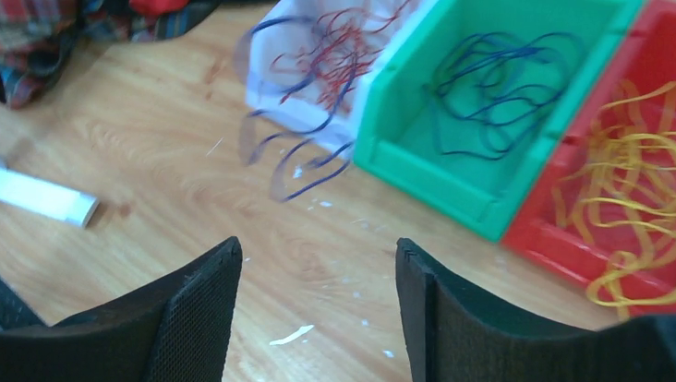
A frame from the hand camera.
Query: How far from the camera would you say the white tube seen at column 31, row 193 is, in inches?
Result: 15.0 in
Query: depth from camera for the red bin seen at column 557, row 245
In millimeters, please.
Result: 238 mm
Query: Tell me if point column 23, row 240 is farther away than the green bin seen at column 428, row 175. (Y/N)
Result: Y
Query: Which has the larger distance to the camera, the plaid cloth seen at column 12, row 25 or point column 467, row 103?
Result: The plaid cloth seen at column 12, row 25
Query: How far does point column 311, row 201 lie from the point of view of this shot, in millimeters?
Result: 335 mm
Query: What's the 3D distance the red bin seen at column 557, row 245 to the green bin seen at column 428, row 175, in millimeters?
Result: 90 mm
